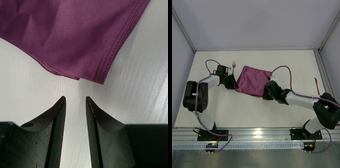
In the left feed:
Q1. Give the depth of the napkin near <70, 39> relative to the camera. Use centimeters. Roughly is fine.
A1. Approx. 17 centimeters

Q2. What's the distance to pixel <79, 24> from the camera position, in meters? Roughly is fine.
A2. Approx. 0.17 meters

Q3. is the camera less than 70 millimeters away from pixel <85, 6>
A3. No

